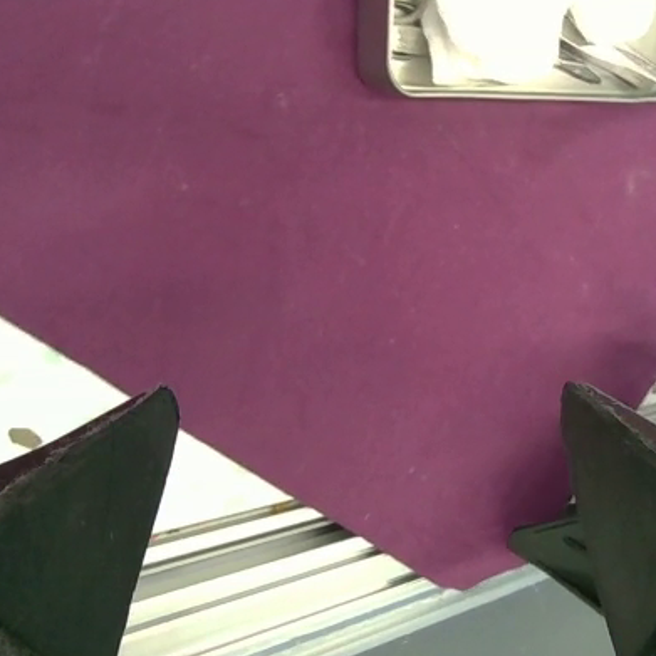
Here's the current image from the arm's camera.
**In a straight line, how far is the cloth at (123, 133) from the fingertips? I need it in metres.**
0.161 m.

